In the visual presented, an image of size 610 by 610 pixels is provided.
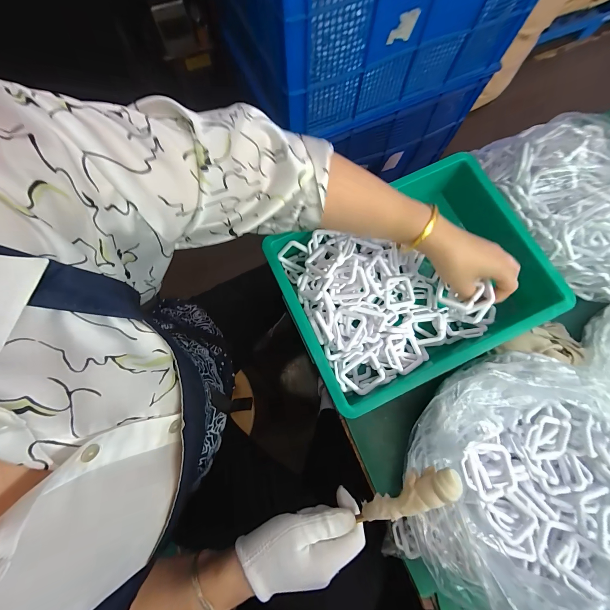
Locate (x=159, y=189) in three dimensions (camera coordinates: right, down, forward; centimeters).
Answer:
(-10.5, -8.3, 20.1)

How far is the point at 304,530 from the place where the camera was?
0.270 metres

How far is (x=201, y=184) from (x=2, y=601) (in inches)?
10.80

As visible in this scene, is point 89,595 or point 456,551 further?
point 456,551

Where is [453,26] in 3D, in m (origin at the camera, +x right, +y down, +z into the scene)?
(0.402, -0.753, 0.760)

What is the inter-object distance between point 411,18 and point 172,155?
84.2 cm

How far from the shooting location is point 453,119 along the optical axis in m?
1.101

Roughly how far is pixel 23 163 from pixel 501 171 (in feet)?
1.800

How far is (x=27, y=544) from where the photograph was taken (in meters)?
0.161

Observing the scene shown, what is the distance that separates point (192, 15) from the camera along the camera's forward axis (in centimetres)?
111.5

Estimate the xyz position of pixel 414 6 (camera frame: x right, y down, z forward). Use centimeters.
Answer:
(25.9, -70.7, 66.4)

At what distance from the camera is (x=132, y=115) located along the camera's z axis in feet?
0.639

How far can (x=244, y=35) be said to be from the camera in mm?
1064

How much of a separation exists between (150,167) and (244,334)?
0.861m

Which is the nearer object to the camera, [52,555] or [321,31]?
[52,555]

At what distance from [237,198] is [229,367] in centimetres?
39.2

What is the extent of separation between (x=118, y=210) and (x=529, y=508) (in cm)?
47.7

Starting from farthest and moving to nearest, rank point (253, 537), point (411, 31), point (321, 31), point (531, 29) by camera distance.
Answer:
1. point (531, 29)
2. point (411, 31)
3. point (321, 31)
4. point (253, 537)

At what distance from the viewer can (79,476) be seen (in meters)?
0.185

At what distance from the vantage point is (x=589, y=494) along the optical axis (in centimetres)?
30.7

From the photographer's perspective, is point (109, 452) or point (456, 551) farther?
point (456, 551)

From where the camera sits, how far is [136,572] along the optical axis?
21.8 cm

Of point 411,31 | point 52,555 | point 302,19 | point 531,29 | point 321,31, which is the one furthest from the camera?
point 531,29
